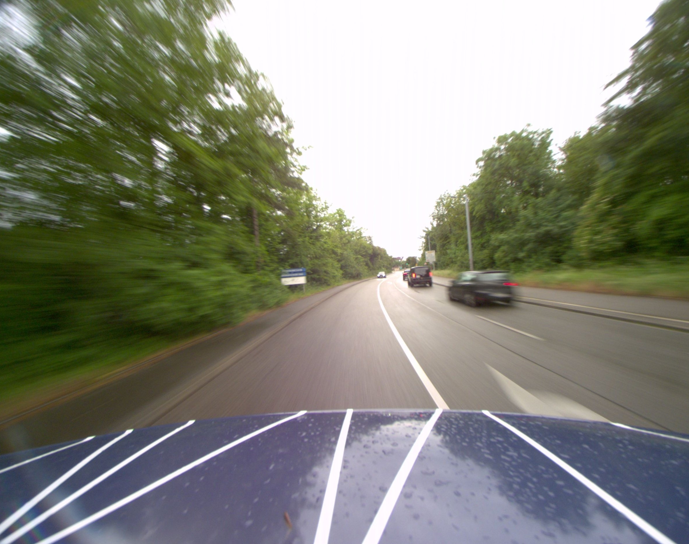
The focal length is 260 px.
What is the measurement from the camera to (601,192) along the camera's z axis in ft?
46.8

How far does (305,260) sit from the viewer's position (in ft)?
69.3

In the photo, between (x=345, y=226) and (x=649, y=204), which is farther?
(x=345, y=226)

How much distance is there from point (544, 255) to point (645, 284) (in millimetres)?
10851

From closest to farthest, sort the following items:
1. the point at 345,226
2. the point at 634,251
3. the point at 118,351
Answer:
the point at 118,351 < the point at 634,251 < the point at 345,226

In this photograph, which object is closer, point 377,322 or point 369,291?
point 377,322

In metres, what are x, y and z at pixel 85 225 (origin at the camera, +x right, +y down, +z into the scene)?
(-4.76, -0.85, 4.98)

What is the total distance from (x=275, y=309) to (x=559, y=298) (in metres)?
12.5

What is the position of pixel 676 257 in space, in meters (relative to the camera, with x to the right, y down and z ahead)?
(15.49, -0.65, 11.99)

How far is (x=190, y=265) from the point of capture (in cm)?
602

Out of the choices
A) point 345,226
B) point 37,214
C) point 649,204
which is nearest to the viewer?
point 37,214

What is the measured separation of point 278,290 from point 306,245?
8.04 m

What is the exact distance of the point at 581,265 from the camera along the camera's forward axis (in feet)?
52.0

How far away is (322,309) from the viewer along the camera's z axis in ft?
41.1

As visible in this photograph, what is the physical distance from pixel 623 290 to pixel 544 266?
902 centimetres

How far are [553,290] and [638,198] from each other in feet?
21.5

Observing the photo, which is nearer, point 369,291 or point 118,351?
point 118,351

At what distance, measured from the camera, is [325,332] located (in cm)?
765

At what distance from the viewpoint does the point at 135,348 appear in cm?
534

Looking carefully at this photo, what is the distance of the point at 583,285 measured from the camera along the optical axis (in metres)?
11.7

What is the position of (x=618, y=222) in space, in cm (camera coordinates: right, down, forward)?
(1433, -259, 1358)

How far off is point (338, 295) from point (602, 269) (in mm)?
15741

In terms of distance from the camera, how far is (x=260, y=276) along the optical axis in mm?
13437
